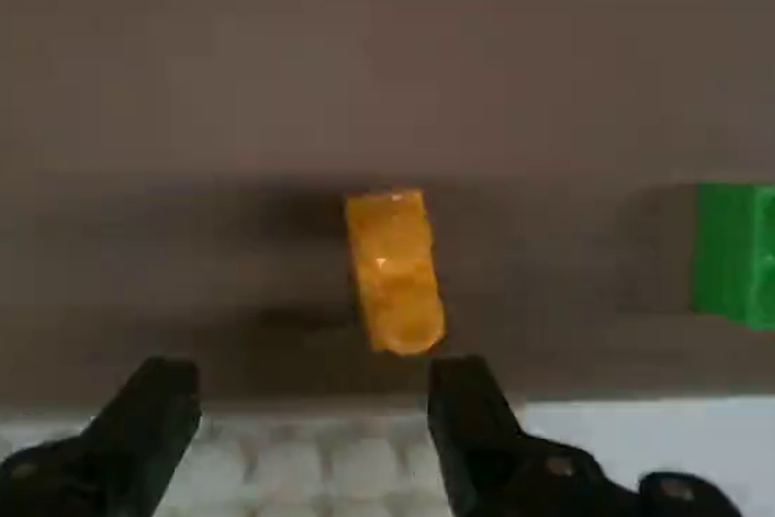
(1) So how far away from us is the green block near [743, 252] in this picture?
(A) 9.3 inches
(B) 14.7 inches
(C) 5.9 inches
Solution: A
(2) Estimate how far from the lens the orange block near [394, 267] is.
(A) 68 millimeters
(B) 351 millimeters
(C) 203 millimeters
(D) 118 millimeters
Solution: C
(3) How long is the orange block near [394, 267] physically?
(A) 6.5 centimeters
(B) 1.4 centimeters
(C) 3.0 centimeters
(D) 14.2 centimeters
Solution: A
